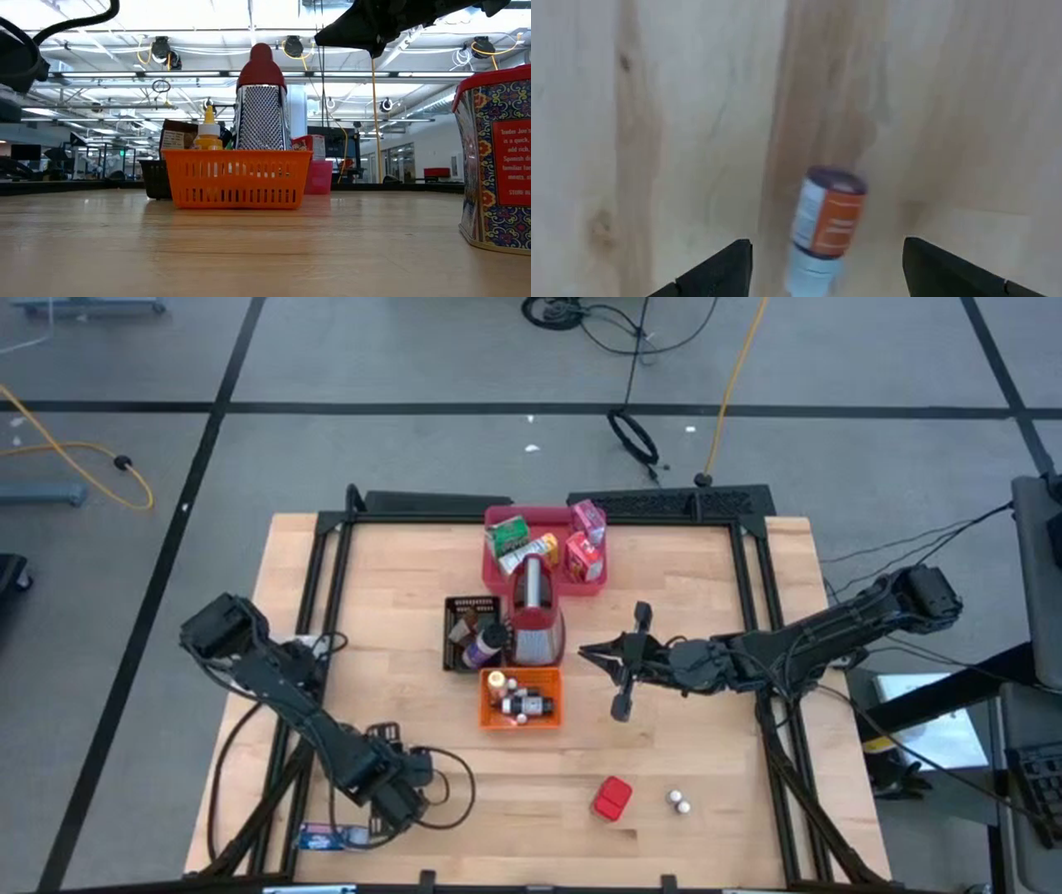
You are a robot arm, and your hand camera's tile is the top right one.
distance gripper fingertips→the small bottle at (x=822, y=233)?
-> 1.4 centimetres
